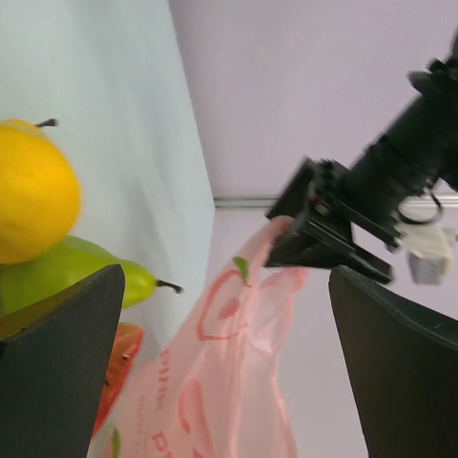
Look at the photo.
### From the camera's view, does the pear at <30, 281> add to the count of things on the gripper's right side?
no

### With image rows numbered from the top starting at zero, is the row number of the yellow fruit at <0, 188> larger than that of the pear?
no

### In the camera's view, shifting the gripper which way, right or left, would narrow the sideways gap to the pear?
left

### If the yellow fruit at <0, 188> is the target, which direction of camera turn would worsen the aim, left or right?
right

